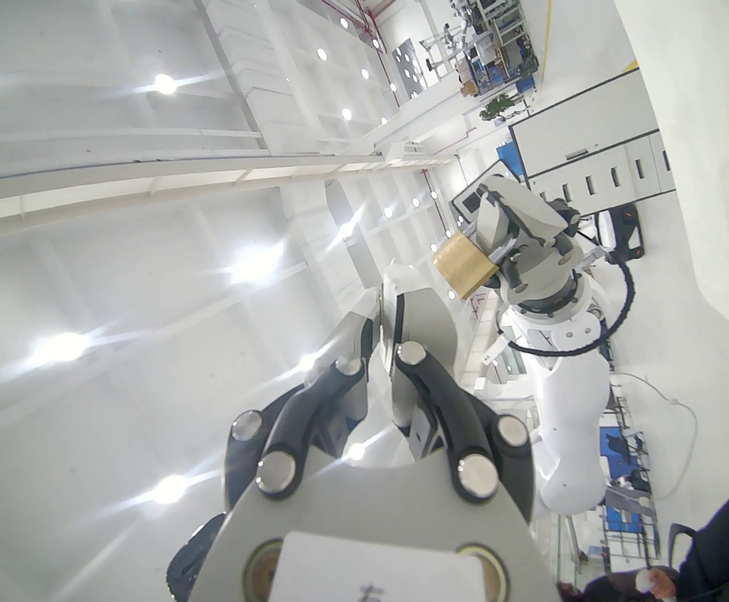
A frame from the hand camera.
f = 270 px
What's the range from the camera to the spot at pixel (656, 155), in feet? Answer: 5.5 ft
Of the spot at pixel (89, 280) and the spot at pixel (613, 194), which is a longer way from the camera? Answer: The spot at pixel (89, 280)
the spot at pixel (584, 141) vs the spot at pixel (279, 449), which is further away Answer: The spot at pixel (584, 141)
